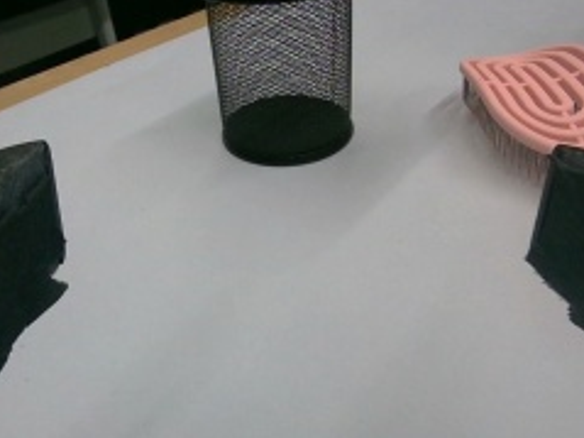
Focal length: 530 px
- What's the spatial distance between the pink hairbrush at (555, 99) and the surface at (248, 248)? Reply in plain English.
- Straight line: 0.183m.
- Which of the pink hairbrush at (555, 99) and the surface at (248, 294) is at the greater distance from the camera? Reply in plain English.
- The pink hairbrush at (555, 99) is more distant.
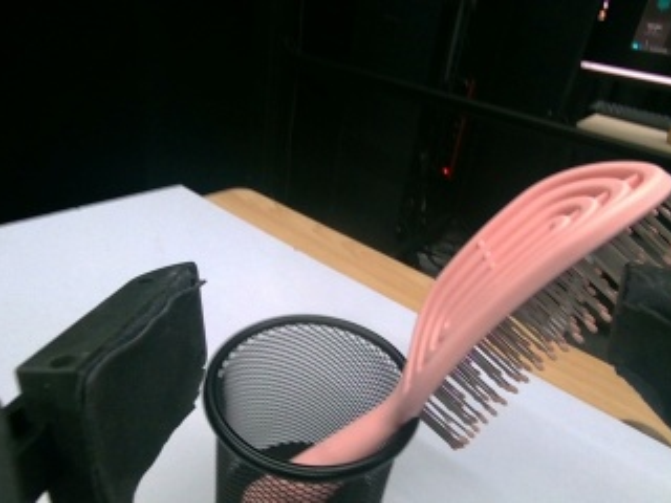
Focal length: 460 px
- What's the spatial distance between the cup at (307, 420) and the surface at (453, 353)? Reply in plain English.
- Straight line: 0.119m.
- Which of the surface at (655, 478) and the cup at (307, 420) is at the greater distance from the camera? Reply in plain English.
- The surface at (655, 478) is more distant.
